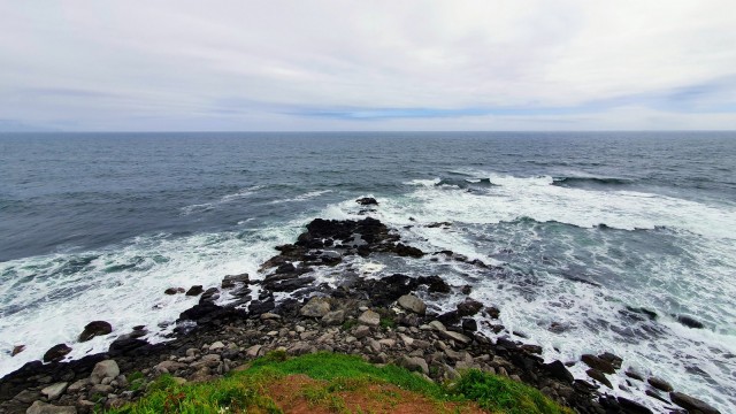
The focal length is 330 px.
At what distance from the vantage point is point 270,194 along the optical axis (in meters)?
41.9

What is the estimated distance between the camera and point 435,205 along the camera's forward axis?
36.2m

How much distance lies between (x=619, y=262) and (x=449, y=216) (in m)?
13.7

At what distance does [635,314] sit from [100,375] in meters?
23.2

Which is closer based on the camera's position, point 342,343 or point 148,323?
point 342,343

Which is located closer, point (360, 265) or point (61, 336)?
point (61, 336)

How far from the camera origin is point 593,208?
34062mm

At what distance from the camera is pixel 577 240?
25594 mm

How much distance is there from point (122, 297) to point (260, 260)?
7.68m

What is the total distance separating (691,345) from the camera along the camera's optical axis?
46.0 feet

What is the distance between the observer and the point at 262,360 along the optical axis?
11.9m

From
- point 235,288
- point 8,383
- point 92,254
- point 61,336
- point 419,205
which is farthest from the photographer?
point 419,205

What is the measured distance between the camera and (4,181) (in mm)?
49438

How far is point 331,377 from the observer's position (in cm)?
1004

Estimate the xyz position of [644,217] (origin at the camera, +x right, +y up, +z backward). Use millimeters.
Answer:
(25203, -996, -30516)

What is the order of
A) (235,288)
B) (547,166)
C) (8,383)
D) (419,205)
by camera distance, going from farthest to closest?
1. (547,166)
2. (419,205)
3. (235,288)
4. (8,383)

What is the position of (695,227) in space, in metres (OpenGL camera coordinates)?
(27.01, -1.66, -27.64)

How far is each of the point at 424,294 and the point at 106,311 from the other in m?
16.3

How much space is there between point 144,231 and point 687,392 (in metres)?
34.6

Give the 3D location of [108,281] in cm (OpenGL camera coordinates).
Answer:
(-1525, -436, -1969)

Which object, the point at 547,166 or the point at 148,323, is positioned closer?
the point at 148,323

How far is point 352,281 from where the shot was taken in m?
19.9

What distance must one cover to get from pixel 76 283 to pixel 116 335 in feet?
23.4
